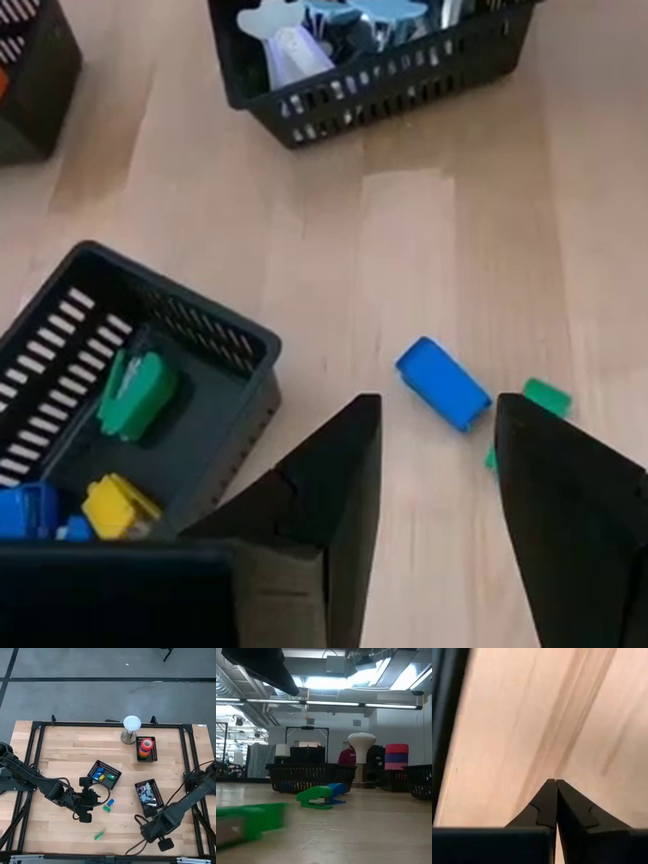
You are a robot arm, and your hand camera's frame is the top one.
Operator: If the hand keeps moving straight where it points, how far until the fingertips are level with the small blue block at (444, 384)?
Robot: 4.8 in
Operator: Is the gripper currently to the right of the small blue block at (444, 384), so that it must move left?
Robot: nope
